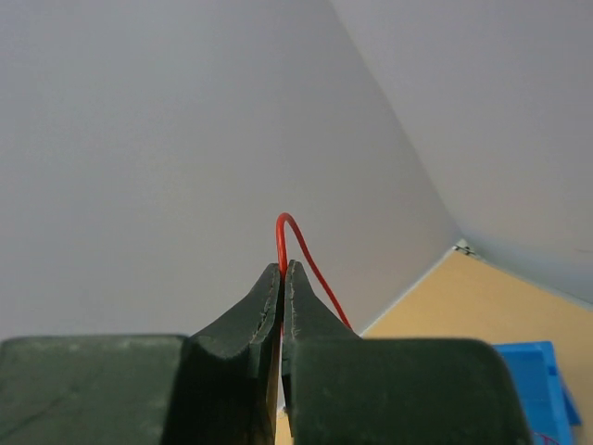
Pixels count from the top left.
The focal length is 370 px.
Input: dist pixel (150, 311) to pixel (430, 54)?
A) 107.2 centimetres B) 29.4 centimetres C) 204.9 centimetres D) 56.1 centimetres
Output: D
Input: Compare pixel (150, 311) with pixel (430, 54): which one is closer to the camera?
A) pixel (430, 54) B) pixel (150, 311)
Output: A
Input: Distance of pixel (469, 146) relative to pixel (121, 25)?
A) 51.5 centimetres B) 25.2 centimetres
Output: A
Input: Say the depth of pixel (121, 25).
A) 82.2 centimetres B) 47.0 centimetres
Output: B
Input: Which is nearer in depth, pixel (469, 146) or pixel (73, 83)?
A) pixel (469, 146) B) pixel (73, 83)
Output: B
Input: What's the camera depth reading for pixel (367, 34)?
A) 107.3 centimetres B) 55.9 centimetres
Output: B
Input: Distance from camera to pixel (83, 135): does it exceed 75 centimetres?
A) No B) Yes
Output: A
